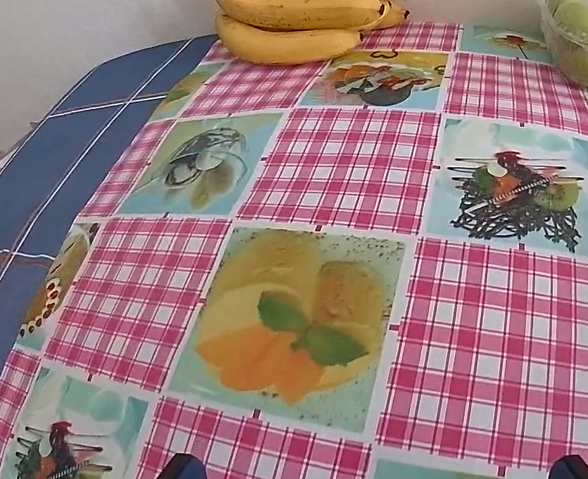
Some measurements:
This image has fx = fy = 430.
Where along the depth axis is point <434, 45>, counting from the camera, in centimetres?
Somewhere near 40.6 cm.
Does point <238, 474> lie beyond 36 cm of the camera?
No
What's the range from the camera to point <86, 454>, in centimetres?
Around 21.7 cm.
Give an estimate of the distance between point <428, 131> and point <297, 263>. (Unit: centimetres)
Looks like 14.5 cm.
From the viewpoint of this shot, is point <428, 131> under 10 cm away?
No
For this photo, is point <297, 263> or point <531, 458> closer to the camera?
It's point <531, 458>.
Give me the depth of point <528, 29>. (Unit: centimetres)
About 40.3 cm.
